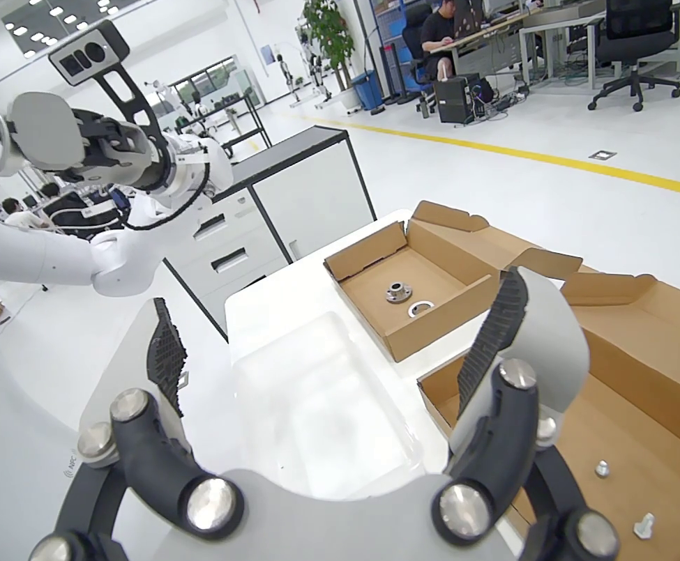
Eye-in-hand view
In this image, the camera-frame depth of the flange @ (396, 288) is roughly 71.2 centimetres.
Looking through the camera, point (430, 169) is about 298.2 centimetres away.
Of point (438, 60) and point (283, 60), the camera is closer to point (438, 60).
